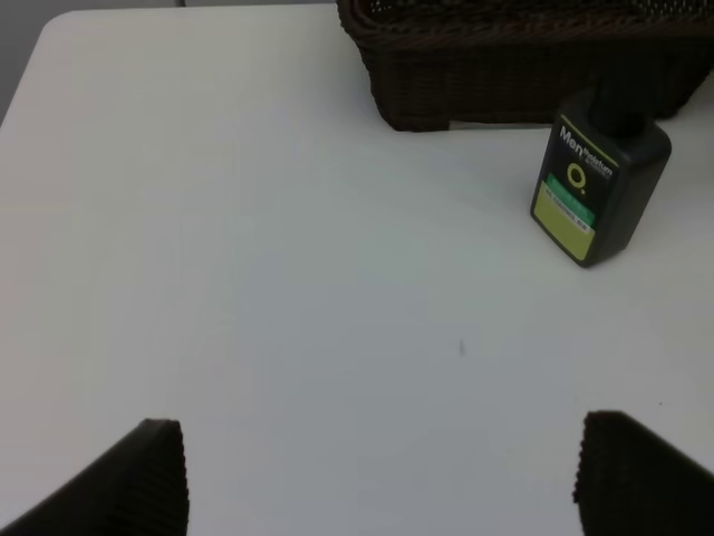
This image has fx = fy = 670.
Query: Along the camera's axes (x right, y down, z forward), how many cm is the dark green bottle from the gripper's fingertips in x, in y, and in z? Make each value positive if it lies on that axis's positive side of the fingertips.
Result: (12.8, -9.3, 24.1)
